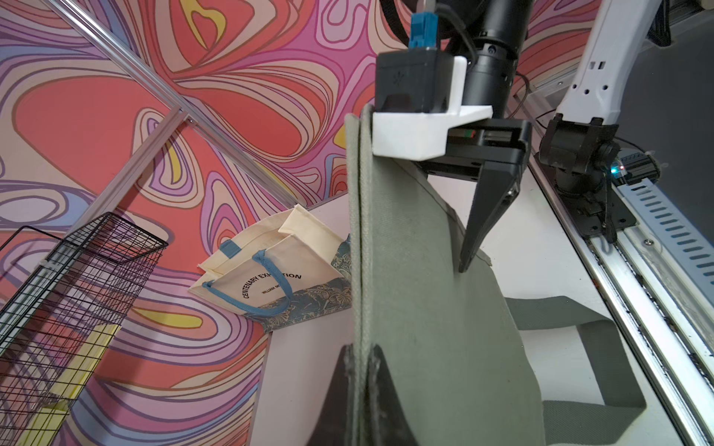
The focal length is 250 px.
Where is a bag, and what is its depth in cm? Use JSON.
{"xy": [273, 277], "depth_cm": 49.0}
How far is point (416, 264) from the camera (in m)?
0.132
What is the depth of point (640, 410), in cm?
29.5
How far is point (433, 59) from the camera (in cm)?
10.9
